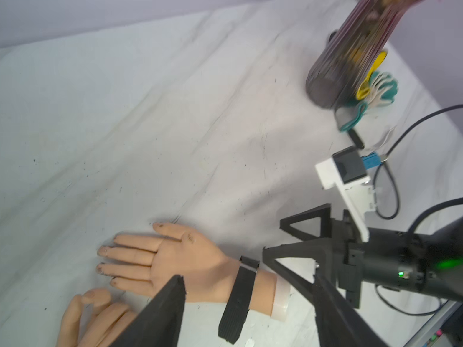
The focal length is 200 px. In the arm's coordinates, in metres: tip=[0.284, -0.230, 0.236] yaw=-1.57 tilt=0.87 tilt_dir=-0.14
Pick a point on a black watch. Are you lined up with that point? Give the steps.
Black watch: pixel (235, 314)
Spot straight below the gripper: (229, 271)
Offset right in the image ≈ 0.004 m
Offset up in the image ≈ -0.034 m
Image right, in the arm's axes = (cos(yaw), sin(yaw)) = (cos(-1.57), sin(-1.57)) = (0.001, -1.000)
Image up, in the arm's axes = (-sin(yaw), cos(yaw)) = (1.000, 0.001)
Move = offset right × image right + offset up × image up = 0.004 × (0.001, -1.000) + (-0.034) × (1.000, 0.001) = (-0.034, -0.004) m
Target = tip + move = (0.284, -0.230) + (-0.034, -0.004) = (0.250, -0.234) m
Length of the move = √((-0.034)² + (-0.004)²) = 0.034 m
Lined up (within 0.02 m)? 0.034 ≥ 0.02, so no
